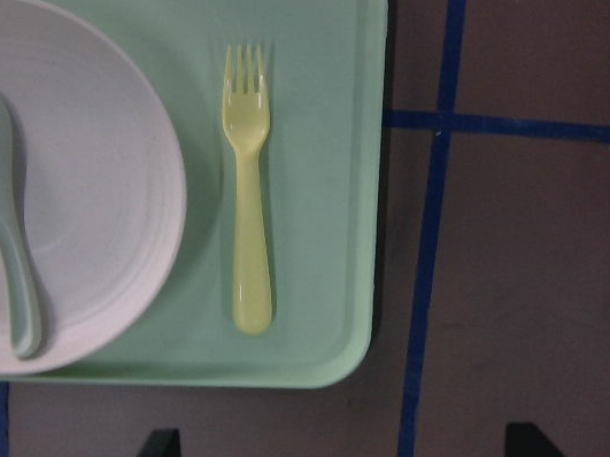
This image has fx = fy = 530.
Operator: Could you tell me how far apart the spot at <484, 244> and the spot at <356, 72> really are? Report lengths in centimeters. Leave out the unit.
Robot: 12.0
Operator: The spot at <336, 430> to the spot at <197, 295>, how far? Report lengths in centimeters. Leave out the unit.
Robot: 11.5
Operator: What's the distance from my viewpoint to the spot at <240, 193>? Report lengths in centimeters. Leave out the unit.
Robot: 29.2
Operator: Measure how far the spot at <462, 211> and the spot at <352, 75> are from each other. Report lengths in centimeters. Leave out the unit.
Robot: 9.8
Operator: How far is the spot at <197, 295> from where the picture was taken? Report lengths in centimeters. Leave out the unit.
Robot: 30.4
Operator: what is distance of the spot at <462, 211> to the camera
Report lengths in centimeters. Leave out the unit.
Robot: 30.3
